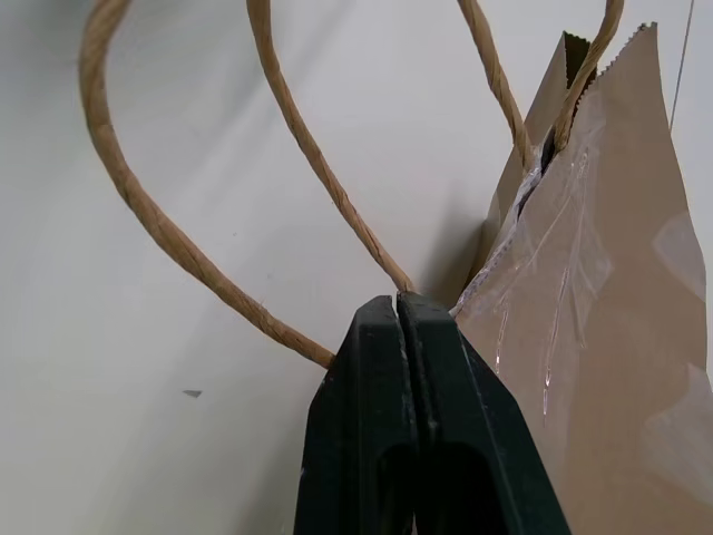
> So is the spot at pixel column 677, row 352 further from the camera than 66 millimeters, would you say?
yep
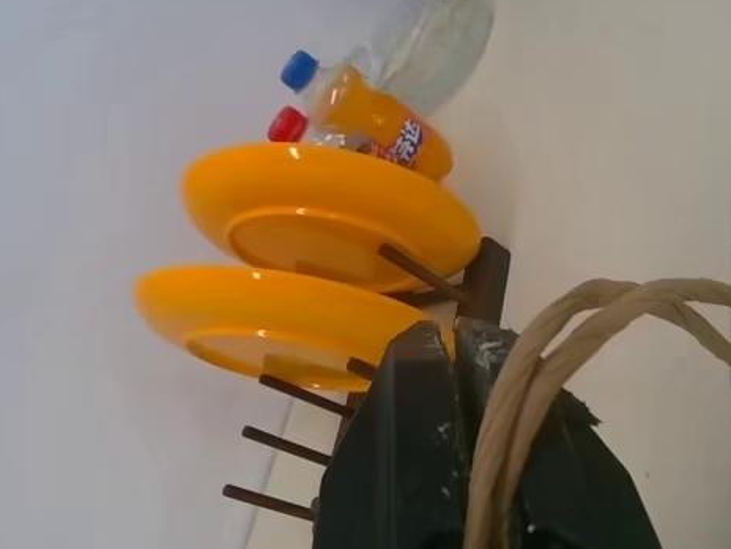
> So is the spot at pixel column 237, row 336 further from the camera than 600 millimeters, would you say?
nope
